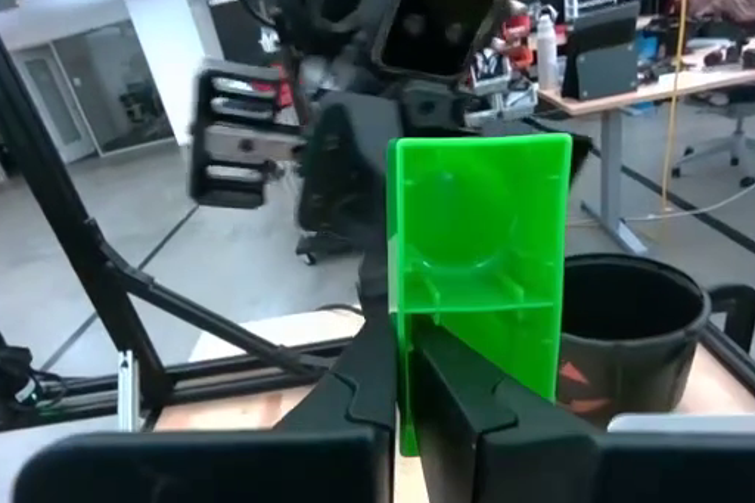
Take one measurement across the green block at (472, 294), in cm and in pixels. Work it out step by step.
Real size ≈ 3.1 cm
Edge pixels: (390, 296), (561, 293)
Size in pixels = √((561 - 390)² + (296 - 293)²) = 171 px
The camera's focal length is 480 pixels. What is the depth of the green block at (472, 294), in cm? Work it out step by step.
Distance from the camera = focal length · real size / size in pixels = 480 · 3.1 / 171 = 8.7 cm
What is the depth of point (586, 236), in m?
2.482
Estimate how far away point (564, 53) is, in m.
2.050
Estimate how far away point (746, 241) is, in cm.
213.6
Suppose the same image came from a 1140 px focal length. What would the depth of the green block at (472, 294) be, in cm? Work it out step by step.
Distance from the camera = focal length · real size / size in pixels = 1140 · 3.1 / 171 = 20.7 cm
